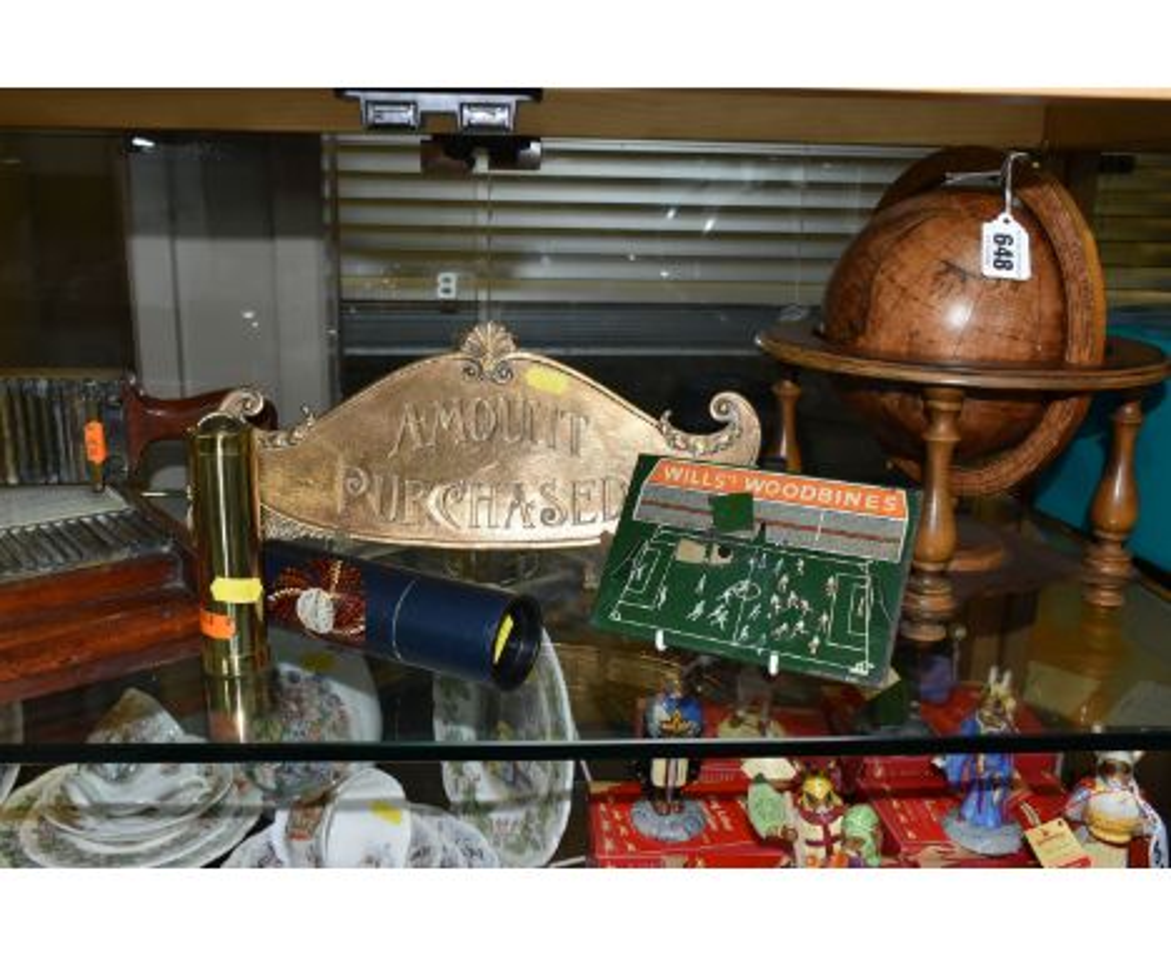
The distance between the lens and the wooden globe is 3.9 ft.
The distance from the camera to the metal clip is 3.4 ft.
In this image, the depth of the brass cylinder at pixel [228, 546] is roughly 3.7 ft.
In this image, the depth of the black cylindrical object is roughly 3.8 ft.
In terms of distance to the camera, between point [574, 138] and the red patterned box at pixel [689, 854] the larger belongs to point [574, 138].
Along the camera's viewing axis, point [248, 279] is 4.6 ft out.
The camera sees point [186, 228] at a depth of 4.5 ft.
